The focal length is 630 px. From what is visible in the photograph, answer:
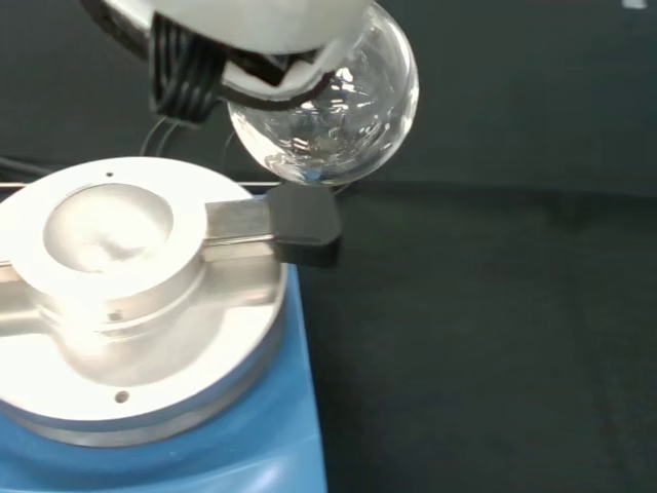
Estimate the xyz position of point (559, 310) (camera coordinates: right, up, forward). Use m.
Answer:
(0.144, -0.040, 0.399)

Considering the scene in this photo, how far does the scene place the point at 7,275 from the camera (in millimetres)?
264

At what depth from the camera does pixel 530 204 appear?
0.456 m

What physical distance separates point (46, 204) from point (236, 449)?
0.133 meters

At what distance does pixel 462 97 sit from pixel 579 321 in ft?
0.736

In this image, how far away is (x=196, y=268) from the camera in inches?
10.58

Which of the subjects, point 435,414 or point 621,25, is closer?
point 435,414

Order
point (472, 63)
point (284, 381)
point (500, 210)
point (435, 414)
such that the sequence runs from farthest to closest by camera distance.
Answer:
1. point (472, 63)
2. point (500, 210)
3. point (435, 414)
4. point (284, 381)

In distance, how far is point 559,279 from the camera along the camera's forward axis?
0.414 metres

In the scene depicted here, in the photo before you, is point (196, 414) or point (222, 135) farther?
point (222, 135)

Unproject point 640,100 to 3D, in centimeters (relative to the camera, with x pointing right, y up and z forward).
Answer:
(26.8, 12.8, 55.0)

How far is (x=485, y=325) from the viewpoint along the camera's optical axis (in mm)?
386

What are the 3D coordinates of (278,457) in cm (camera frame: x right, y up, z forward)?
(-2.2, -8.9, 26.6)

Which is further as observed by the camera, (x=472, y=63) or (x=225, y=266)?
(x=472, y=63)

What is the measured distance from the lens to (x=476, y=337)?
379mm

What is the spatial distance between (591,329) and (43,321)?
12.18 inches

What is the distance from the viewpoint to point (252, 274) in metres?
0.286

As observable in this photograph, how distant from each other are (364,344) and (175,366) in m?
0.136

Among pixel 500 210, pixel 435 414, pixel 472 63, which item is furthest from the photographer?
pixel 472 63

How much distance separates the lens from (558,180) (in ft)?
1.561

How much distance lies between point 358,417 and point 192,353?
0.374ft

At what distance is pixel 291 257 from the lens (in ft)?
0.912
